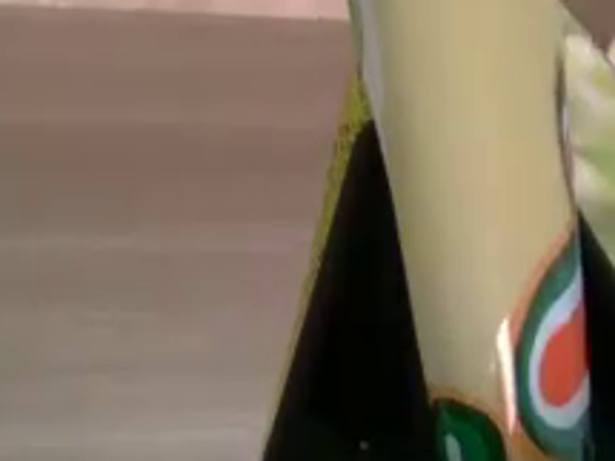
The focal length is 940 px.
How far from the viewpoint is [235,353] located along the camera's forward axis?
61.3 cm

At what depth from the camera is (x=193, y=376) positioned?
601 millimetres

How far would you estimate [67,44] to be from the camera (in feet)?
2.339

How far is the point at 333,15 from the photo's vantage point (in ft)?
2.488

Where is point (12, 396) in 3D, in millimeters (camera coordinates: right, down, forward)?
(-177, 100, 579)

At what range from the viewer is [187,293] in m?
0.631

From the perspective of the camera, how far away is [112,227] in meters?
0.646

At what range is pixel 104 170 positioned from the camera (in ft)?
2.187

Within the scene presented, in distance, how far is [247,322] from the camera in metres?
0.626

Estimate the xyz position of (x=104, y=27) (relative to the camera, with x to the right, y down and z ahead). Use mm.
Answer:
(-156, -158, 725)

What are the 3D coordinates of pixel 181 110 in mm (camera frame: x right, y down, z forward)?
(-93, -91, 701)

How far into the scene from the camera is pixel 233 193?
674mm

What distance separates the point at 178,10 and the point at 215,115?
0.319 feet
